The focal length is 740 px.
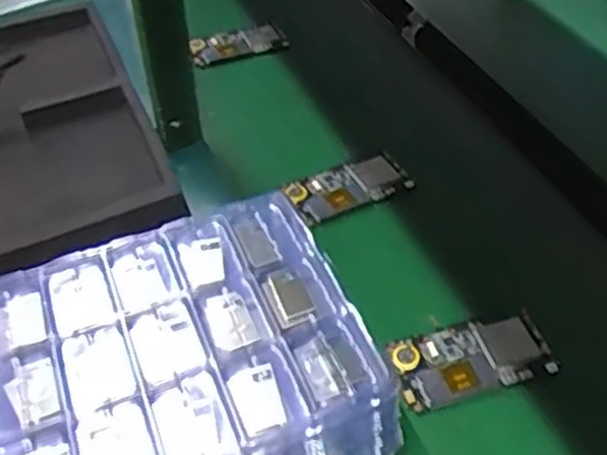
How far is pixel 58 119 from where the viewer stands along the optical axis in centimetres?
84.1

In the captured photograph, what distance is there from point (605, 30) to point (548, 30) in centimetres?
7.7

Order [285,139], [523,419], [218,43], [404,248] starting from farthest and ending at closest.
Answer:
[218,43], [285,139], [404,248], [523,419]

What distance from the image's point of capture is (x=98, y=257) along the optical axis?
56.9 centimetres

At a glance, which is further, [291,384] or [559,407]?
[559,407]

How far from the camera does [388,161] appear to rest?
749mm

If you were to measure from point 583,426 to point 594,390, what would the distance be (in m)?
0.031

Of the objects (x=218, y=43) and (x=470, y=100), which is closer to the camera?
(x=470, y=100)

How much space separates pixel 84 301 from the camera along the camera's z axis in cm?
55.0

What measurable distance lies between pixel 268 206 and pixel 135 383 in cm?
17.8

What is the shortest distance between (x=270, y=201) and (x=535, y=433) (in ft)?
0.871

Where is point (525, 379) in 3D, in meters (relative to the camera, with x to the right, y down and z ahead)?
(0.170, 0.116, 0.567)

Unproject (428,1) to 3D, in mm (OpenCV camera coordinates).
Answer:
(180, -326, 1049)

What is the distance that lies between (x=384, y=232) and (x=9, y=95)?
1.547ft

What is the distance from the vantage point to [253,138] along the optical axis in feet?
2.706

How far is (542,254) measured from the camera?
0.666 meters

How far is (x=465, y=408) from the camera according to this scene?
0.552 m

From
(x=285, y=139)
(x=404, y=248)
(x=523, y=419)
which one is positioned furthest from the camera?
(x=285, y=139)

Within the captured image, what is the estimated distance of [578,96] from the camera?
97.7cm

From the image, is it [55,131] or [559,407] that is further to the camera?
[55,131]

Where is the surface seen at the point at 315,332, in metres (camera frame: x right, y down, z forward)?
(0.009, 0.072, 0.514)

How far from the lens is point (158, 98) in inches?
29.03

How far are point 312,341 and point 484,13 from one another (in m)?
0.703
